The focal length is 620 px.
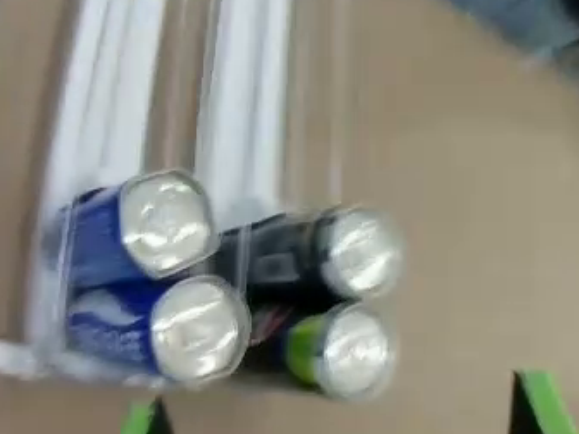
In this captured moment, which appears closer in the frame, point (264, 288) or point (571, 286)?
point (264, 288)

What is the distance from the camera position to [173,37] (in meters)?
0.463

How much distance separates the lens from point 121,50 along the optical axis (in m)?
0.431

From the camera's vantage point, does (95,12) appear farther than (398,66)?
No

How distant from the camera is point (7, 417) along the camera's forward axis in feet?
1.156

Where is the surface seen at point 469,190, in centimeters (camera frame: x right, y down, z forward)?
(19.7, -3.0, 66.1)

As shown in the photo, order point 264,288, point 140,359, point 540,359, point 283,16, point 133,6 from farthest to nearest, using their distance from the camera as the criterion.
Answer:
point 540,359, point 283,16, point 133,6, point 264,288, point 140,359

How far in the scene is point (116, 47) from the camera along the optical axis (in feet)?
1.408

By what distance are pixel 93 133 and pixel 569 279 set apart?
24.95 inches

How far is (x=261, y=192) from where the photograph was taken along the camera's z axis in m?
0.488

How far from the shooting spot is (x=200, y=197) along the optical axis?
296mm

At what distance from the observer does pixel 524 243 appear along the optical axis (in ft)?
2.337

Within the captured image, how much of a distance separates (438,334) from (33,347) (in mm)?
387

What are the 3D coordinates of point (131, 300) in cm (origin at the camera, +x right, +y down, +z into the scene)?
(-7.8, 4.1, 29.7)

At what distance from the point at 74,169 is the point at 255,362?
17.4 centimetres

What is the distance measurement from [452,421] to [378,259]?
317mm

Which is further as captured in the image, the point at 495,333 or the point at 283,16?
the point at 495,333

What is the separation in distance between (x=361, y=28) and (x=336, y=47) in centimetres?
4.4

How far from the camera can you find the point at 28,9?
0.394 metres

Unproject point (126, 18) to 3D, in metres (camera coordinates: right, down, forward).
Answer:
(-0.122, -0.147, 0.436)

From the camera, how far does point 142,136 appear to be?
432mm

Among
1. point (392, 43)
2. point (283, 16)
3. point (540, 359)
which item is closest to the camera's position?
point (283, 16)

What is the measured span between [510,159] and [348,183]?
0.279m
